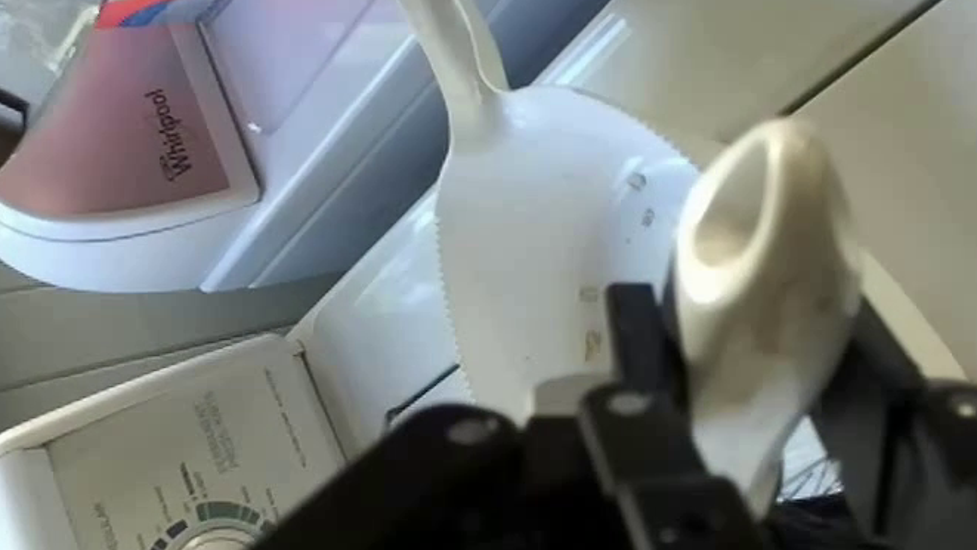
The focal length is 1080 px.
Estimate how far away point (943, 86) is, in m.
0.369
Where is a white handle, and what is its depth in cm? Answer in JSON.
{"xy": [766, 281], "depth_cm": 14.6}
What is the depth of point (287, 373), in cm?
67.5
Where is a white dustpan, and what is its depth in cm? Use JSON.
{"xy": [562, 188], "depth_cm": 47.0}
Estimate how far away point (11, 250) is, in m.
0.704
